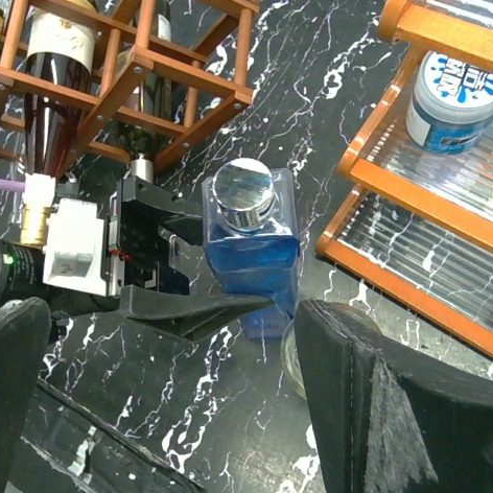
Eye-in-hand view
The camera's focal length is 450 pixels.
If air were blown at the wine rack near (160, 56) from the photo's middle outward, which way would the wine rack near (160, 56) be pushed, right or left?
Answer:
left
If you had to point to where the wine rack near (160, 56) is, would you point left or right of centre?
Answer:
left
